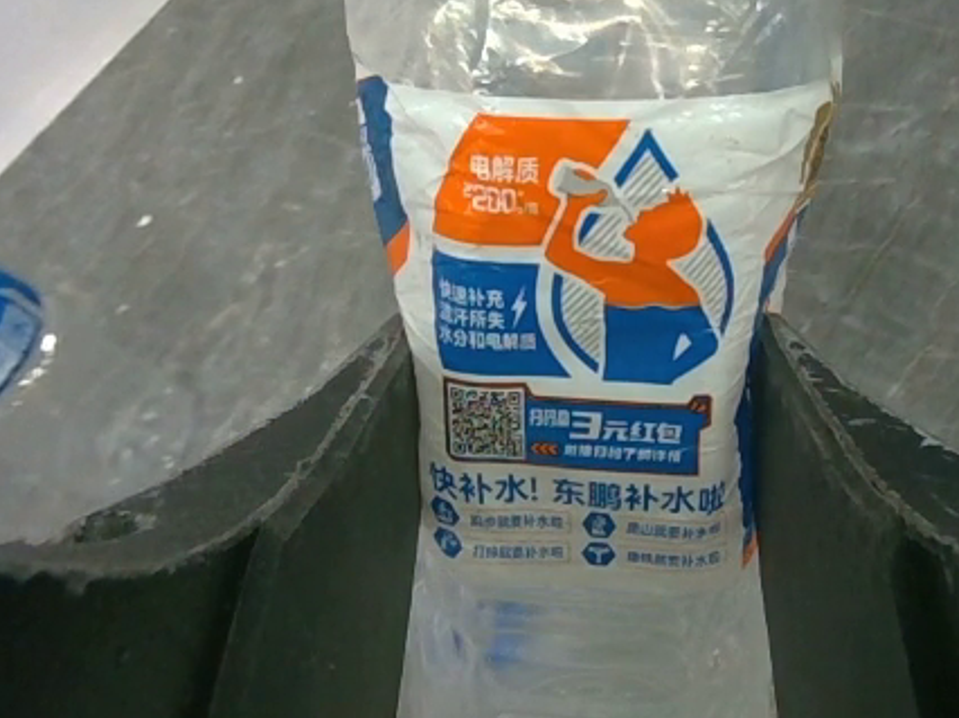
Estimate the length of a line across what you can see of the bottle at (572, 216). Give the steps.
Actual size: about 5.1 cm
Edges: (379, 216), (798, 216)
Apparent size = 798 - 379 = 419 px
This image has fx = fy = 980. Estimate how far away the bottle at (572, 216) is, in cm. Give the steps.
Depth = focal length * actual size / apparent size = 980 * 5.1 / 419 = 11.9 cm
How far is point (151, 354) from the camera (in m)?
0.480
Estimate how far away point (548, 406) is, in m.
0.119
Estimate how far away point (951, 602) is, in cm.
6.0
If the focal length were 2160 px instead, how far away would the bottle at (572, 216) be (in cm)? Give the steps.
Depth = focal length * actual size / apparent size = 2160 * 5.1 / 419 = 26.3 cm
